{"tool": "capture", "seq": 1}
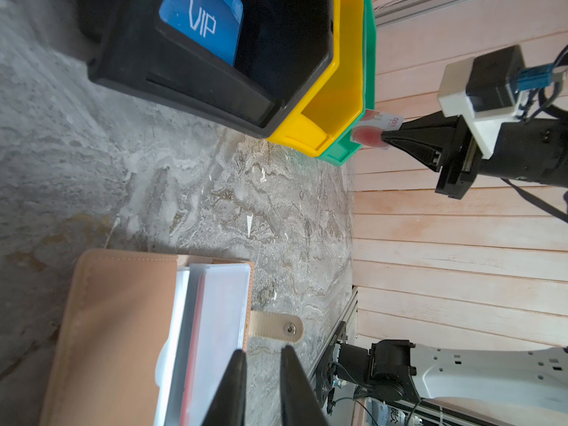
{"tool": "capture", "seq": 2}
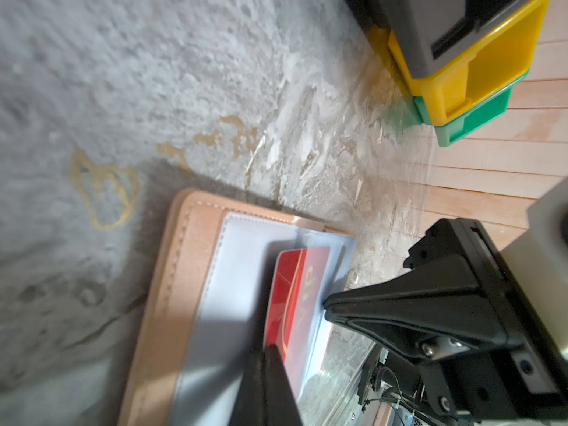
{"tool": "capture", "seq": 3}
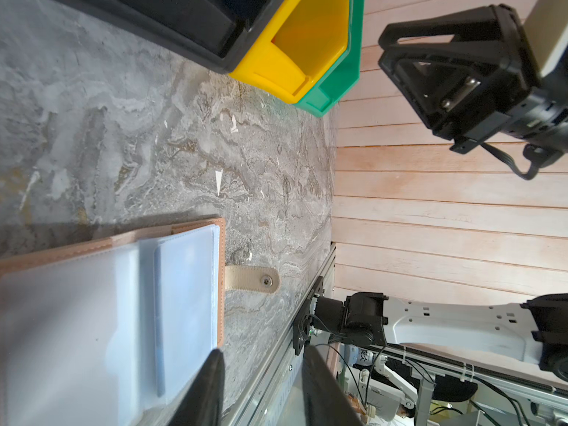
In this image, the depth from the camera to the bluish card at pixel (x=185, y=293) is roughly 0.15 meters.
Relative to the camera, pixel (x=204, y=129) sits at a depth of 0.18 meters.
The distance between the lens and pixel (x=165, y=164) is 0.15 meters.
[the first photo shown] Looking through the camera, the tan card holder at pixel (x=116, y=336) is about 0.09 meters away.
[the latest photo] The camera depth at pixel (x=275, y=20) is 0.14 meters.
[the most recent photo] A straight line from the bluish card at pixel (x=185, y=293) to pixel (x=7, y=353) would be 0.08 meters long.
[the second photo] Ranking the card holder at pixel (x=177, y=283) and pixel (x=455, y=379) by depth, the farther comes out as pixel (x=455, y=379).
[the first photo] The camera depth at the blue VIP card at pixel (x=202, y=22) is 0.14 meters.
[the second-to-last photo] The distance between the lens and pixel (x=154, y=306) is 0.06 meters.
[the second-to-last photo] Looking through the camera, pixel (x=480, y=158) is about 0.67 meters away.
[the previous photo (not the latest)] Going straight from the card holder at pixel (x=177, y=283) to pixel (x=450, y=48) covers 0.16 meters.
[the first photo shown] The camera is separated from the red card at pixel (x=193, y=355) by 0.14 meters.
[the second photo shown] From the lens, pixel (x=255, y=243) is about 0.09 meters away.
